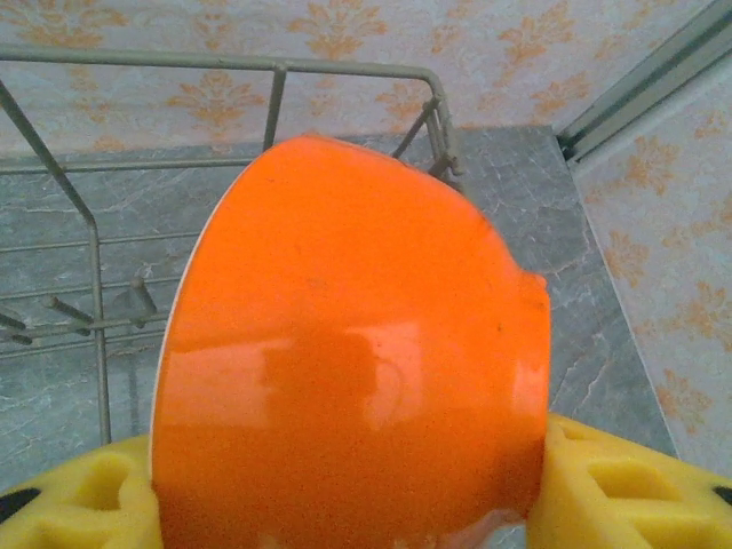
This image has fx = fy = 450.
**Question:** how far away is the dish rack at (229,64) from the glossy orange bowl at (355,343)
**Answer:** 125 millimeters

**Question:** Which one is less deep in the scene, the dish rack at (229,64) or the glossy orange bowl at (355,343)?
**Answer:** the glossy orange bowl

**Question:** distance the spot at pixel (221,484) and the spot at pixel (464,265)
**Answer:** 54 millimeters

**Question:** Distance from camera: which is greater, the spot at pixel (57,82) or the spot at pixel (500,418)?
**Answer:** the spot at pixel (57,82)

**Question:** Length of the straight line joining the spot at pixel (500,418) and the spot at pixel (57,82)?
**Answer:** 290 millimeters

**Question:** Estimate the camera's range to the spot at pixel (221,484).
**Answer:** 65 millimeters

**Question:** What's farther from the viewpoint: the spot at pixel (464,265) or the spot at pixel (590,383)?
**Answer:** the spot at pixel (590,383)

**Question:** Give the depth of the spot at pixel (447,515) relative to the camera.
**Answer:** 74 millimeters

